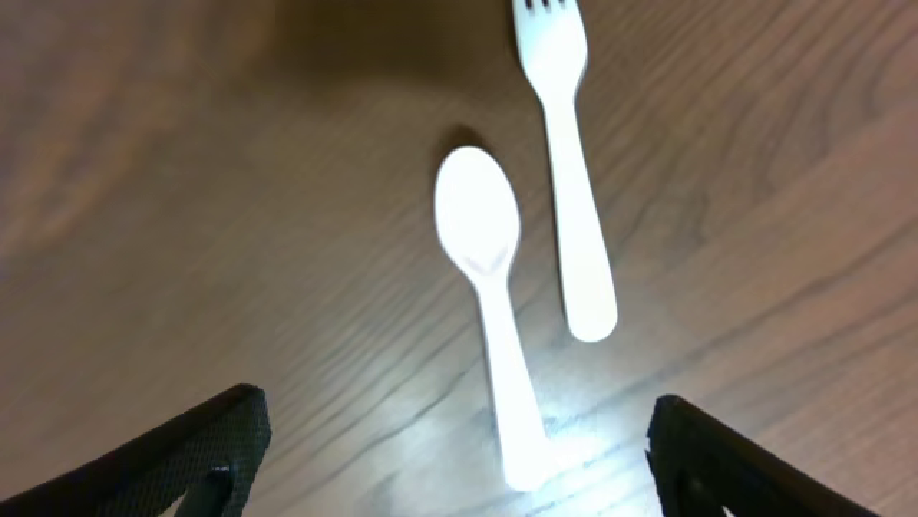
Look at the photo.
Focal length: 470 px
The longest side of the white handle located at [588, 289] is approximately 104 mm.
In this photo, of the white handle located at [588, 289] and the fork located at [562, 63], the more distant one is the white handle.
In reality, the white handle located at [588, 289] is 18 mm wide.
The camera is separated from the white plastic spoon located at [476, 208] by 195 mm.
